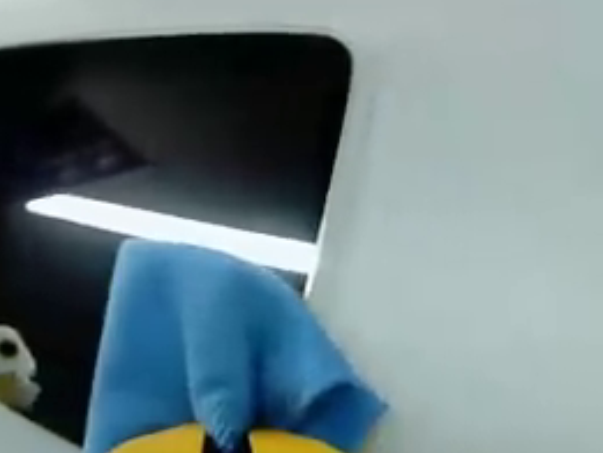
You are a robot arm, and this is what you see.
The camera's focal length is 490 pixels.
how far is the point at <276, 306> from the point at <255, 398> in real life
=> 2.4 centimeters.
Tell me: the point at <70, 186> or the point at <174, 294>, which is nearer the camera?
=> The point at <174, 294>.
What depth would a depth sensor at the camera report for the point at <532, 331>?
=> 12.7 centimeters.
